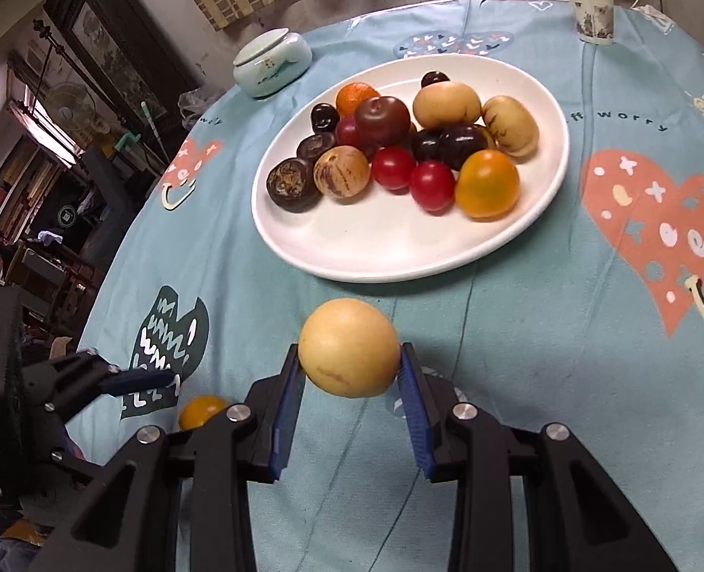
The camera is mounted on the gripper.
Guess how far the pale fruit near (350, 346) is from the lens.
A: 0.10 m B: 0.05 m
A
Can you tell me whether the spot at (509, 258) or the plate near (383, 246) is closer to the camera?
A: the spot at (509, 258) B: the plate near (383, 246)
A
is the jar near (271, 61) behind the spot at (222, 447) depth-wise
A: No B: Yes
B
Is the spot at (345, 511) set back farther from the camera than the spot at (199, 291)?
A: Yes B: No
B
